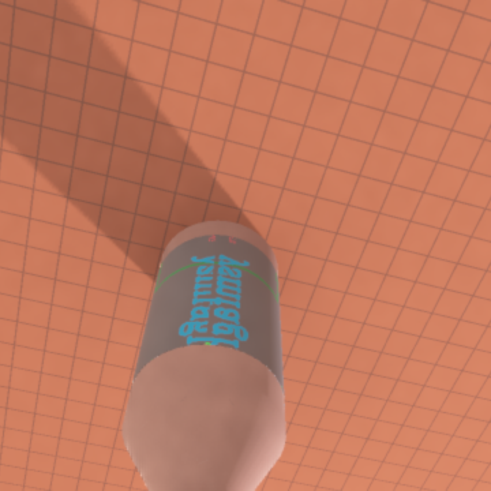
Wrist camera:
* **the bottle near x=209, y=366 forward offset from the fingertips along the tool axis:** 9.9 centimeters
* **the spot at x=340, y=244 L/R of the gripper:** right
* **L/R offset from the gripper to the spot at x=368, y=403:** right 7.3 centimeters
* **the bottle near x=209, y=366 lateral displacement from the jaws:** left 1.2 centimeters
